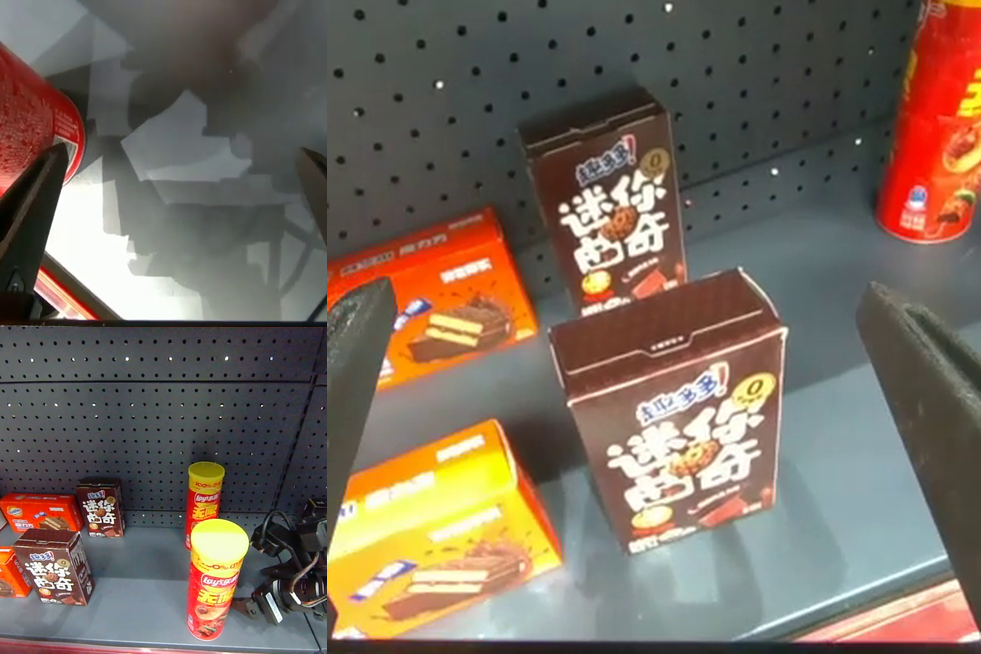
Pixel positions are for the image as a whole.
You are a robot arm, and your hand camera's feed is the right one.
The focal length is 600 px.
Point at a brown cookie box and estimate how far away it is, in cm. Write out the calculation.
Location: (674, 416)
Edges: (583, 444), (782, 379)
Span in the image = sqrt((782 - 583)^2 + (444 - 379)^2) = 209 px
Real span: about 8.9 cm
Distance = focal length * real span / span in the image = 600 * 8.9 / 209 = 25.6 cm
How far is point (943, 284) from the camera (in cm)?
41.9
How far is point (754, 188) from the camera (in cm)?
48.1
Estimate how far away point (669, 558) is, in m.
0.331
